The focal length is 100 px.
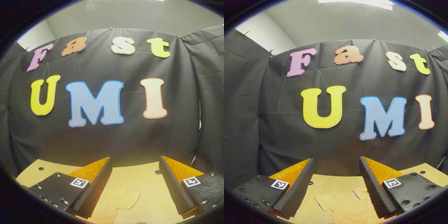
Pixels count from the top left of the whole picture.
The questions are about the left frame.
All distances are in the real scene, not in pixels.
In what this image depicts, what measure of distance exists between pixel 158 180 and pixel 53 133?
0.771 m

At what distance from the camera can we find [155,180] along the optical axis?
396 mm

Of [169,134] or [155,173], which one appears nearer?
[155,173]

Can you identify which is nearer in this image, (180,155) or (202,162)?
(202,162)

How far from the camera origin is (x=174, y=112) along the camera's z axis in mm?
620

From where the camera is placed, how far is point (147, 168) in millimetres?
546

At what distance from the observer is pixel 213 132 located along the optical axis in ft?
1.219

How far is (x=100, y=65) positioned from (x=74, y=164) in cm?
84.6

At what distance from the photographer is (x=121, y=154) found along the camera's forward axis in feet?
2.103

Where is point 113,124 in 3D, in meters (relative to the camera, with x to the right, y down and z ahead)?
(0.008, 0.088, 0.649)

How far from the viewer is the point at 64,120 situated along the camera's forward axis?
0.639 metres

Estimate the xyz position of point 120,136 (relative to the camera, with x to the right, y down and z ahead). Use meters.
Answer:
(0.051, 0.184, 0.646)

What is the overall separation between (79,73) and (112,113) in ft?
1.325

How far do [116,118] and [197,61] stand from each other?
2.848ft

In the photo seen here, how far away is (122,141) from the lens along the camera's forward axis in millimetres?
644

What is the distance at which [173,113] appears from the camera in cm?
62.4
